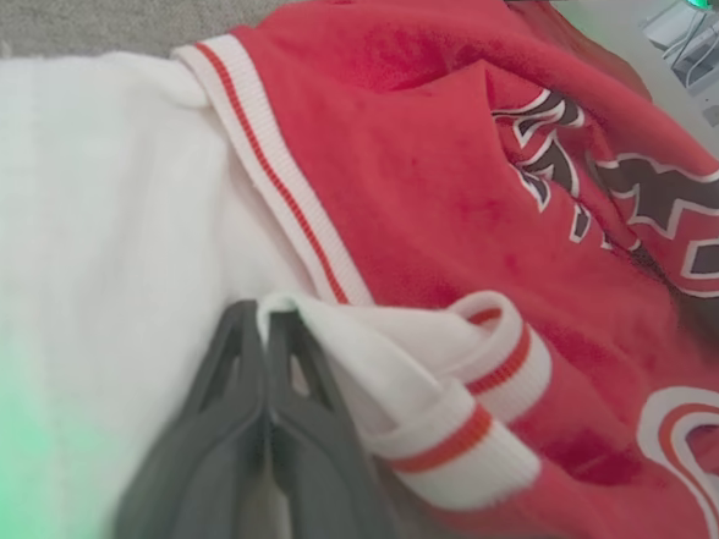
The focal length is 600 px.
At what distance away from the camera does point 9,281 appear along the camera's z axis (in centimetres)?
8.1

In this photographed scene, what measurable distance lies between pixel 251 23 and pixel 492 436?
11.8 centimetres

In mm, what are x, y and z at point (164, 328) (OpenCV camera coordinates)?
(-31, 9, 92)

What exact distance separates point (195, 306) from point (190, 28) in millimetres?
76

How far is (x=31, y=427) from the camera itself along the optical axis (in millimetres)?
76

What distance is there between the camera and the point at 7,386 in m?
0.076

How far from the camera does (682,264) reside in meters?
0.233

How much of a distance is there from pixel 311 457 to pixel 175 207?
0.175 feet

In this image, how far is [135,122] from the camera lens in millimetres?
104

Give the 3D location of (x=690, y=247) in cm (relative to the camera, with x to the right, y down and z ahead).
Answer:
(11.7, -0.8, 22.8)

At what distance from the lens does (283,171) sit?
0.122 meters

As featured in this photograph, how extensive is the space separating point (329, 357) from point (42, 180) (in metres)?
0.053

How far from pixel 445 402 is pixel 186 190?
0.058 metres

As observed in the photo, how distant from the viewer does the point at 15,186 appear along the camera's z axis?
86 millimetres

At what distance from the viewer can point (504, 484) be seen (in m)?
0.095

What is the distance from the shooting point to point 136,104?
106 mm

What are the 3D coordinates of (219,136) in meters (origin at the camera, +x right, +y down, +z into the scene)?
(-0.028, -0.027, 0.117)

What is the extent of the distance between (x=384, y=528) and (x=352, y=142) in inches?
3.51
